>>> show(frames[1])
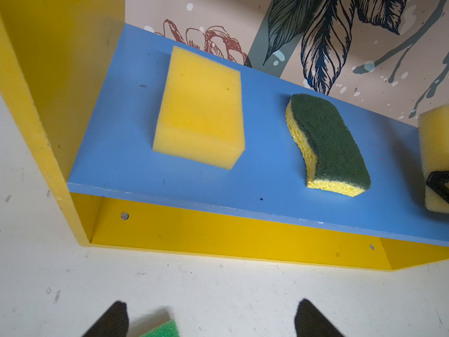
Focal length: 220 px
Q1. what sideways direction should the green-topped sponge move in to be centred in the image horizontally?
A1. Left

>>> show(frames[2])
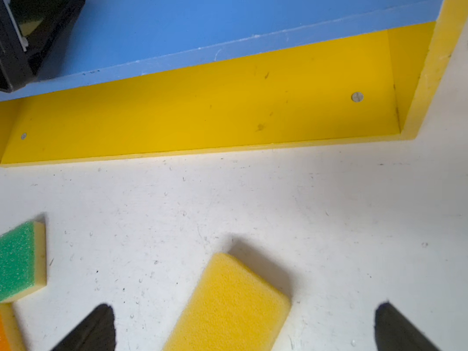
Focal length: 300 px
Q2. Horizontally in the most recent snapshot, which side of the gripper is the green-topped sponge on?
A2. Left

